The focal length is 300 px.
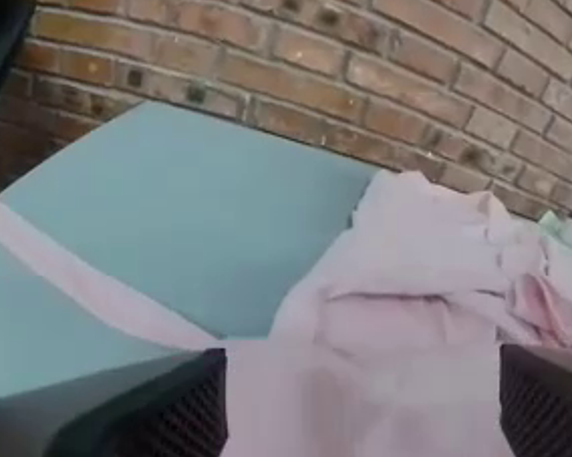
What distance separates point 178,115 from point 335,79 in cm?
25.6

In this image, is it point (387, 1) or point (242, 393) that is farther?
point (387, 1)

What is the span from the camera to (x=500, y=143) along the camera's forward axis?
47.2 cm

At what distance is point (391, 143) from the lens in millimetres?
499

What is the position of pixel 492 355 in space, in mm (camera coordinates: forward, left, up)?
(200, -161, -108)

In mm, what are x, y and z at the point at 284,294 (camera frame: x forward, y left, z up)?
(241, 2, -52)

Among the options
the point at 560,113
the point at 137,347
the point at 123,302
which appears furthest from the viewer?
the point at 560,113

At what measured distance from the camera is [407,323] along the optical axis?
222 millimetres

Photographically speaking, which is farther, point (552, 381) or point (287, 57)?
point (287, 57)

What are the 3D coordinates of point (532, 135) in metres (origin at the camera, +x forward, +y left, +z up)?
(0.452, -0.476, 0.182)

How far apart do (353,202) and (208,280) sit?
0.23 metres

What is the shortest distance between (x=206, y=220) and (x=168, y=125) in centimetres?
22.3

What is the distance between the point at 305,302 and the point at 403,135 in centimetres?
39.5

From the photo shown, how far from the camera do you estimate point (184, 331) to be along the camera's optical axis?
198 mm

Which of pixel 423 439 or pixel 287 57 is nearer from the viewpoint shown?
pixel 423 439

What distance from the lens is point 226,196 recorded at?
1.080 ft

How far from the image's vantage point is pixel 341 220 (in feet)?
1.15

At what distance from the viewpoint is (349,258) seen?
10.58 inches

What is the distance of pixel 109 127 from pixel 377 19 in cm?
41.0

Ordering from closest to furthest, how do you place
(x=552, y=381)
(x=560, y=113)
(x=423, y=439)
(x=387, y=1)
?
(x=552, y=381) → (x=423, y=439) → (x=387, y=1) → (x=560, y=113)

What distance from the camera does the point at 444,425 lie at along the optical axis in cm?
15.9

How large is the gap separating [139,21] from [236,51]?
16.8 centimetres

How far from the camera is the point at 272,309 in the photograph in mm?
229
